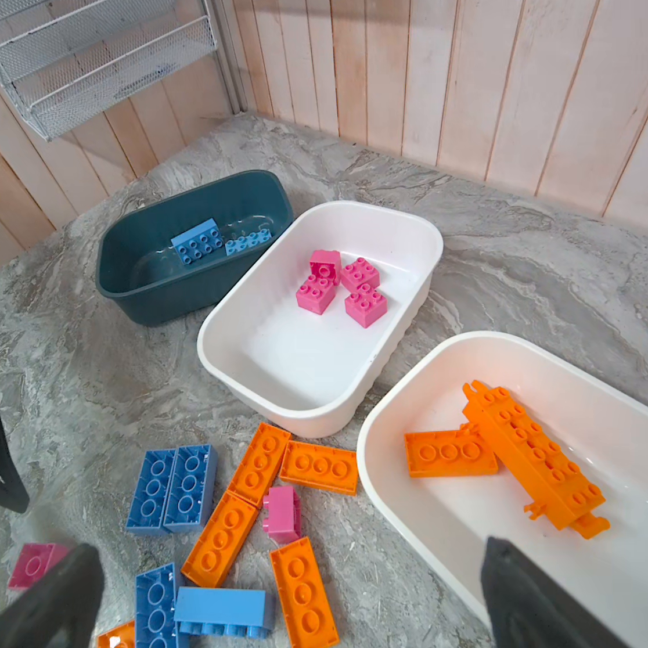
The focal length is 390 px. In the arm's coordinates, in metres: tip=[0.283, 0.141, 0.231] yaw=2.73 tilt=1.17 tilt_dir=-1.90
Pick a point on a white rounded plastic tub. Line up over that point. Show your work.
White rounded plastic tub: pixel (297, 361)
Where the gripper would land: (353, 642)
Error right in the image ≈ -0.031 m
Error up in the image ≈ 0.222 m
Image right, in the arm's axes = (cos(yaw), sin(yaw)) = (cos(2.73), sin(2.73)) = (-0.916, 0.400)
Image up, in the arm's axes = (-sin(yaw), cos(yaw)) = (-0.400, -0.916)
Move = error right × image right + error up × image up = -0.031 × (-0.916, 0.400) + 0.222 × (-0.400, -0.916) = (-0.060, -0.216) m
Goal = tip + move = (0.283, 0.141) + (-0.060, -0.216) = (0.223, -0.075) m
Distance to move = √((-0.060)² + (-0.216)²) = 0.224 m
Lined up before moving (within 0.02 m)? 0.224 ≥ 0.02, so no
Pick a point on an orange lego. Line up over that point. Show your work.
Orange lego: pixel (312, 630)
Where the gripper would land: (353, 642)
Error right in the image ≈ -0.026 m
Error up in the image ≈ 0.006 m
Image right, in the arm's axes = (cos(yaw), sin(yaw)) = (cos(2.73), sin(2.73)) = (-0.916, 0.400)
Image up, in the arm's axes = (-sin(yaw), cos(yaw)) = (-0.400, -0.916)
Move = error right × image right + error up × image up = -0.026 × (-0.916, 0.400) + 0.006 × (-0.400, -0.916) = (0.021, -0.016) m
Goal = tip + move = (0.283, 0.141) + (0.021, -0.016) = (0.304, 0.125) m
Distance to move = √(0.021² + (-0.016)²) = 0.026 m
Lined up before moving (within 0.02 m)? 0.026 ≥ 0.02, so no
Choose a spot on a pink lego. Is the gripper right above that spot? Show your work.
Pink lego: pixel (281, 501)
Where the gripper would land: (353, 642)
Error right in the image ≈ -0.042 m
Error up in the image ≈ 0.080 m
Image right, in the arm's axes = (cos(yaw), sin(yaw)) = (cos(2.73), sin(2.73)) = (-0.916, 0.400)
Image up, in the arm's axes = (-sin(yaw), cos(yaw)) = (-0.400, -0.916)
Move = error right × image right + error up × image up = -0.042 × (-0.916, 0.400) + 0.080 × (-0.400, -0.916) = (0.006, -0.090) m
Goal = tip + move = (0.283, 0.141) + (0.006, -0.090) = (0.289, 0.051) m
Distance to move = √(0.006² + (-0.090)²) = 0.090 m
Lined up (within 0.02 m)? 0.090 ≥ 0.02, so no
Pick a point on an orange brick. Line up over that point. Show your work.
Orange brick: pixel (316, 465)
Where the gripper would land: (353, 642)
Error right in the image ≈ -0.017 m
Error up in the image ≈ 0.113 m
Image right, in the arm's axes = (cos(yaw), sin(yaw)) = (cos(2.73), sin(2.73)) = (-0.916, 0.400)
Image up, in the arm's axes = (-sin(yaw), cos(yaw)) = (-0.400, -0.916)
Move = error right × image right + error up × image up = -0.017 × (-0.916, 0.400) + 0.113 × (-0.400, -0.916) = (-0.030, -0.110) m
Goal = tip + move = (0.283, 0.141) + (-0.030, -0.110) = (0.253, 0.031) m
Distance to move = √((-0.030)² + (-0.110)²) = 0.114 m
Lined up before moving (within 0.02 m)? 0.114 ≥ 0.02, so no
